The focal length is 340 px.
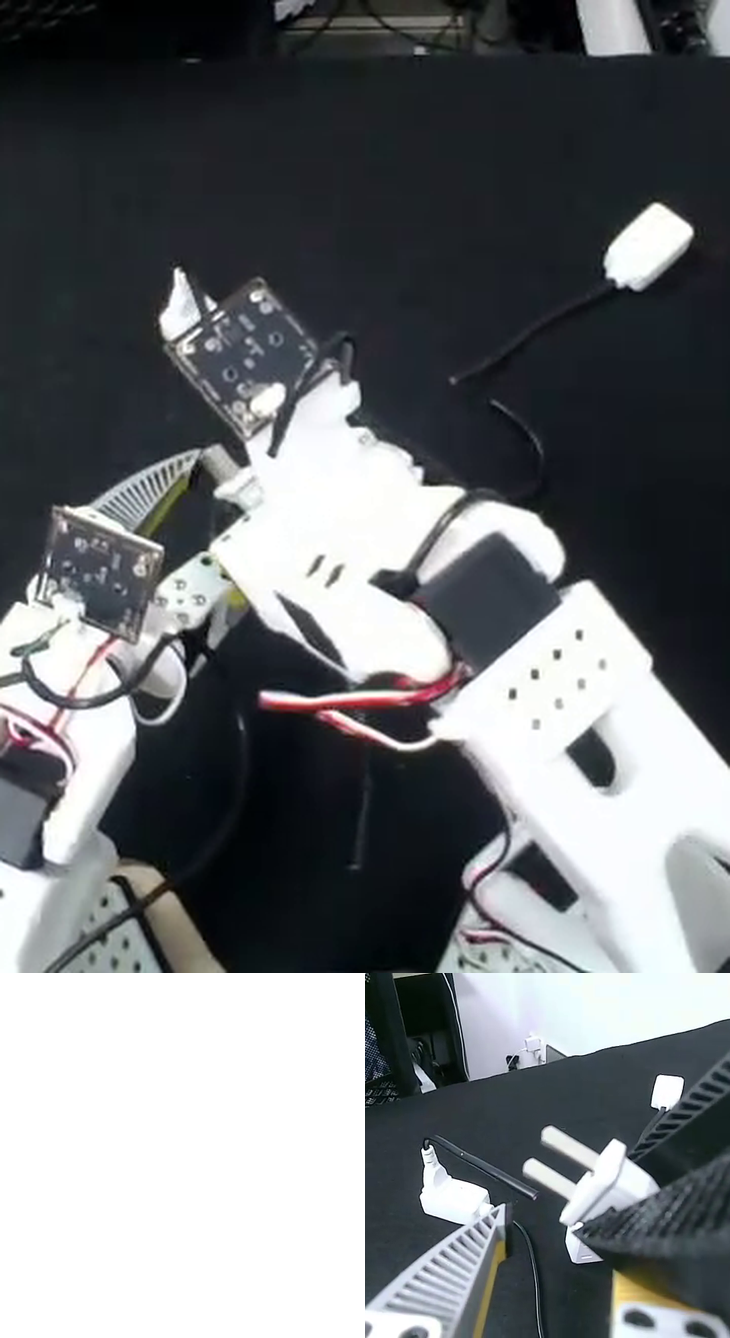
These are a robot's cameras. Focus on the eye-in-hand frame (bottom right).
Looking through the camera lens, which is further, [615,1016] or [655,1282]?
[615,1016]

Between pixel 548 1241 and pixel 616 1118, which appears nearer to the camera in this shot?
pixel 548 1241

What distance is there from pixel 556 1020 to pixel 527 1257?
1071mm

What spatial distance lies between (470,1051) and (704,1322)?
5.133 feet

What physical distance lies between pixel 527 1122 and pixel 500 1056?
1.218m

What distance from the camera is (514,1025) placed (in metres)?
1.418

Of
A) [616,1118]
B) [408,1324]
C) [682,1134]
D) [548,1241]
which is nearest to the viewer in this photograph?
[408,1324]

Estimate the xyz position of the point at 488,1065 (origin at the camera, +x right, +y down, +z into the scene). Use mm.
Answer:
(-270, -408, 1548)

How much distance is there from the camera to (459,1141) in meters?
0.352

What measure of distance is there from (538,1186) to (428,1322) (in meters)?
0.228

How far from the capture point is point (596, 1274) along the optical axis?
23.1 centimetres

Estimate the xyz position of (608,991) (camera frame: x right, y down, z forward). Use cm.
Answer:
(16.2, -44.0, 93.9)

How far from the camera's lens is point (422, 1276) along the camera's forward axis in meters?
0.089

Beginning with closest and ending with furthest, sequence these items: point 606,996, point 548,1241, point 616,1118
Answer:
1. point 548,1241
2. point 616,1118
3. point 606,996

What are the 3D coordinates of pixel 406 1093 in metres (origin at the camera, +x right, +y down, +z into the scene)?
(-0.251, -0.111, 0.602)

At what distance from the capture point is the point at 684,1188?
0.072 m

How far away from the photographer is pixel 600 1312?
0.211m

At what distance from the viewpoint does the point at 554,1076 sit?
471 mm

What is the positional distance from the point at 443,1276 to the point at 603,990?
100.1 cm

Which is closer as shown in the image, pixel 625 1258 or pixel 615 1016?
pixel 625 1258

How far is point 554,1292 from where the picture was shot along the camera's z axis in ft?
0.727

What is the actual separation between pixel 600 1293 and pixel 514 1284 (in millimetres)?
55

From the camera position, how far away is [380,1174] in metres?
0.313
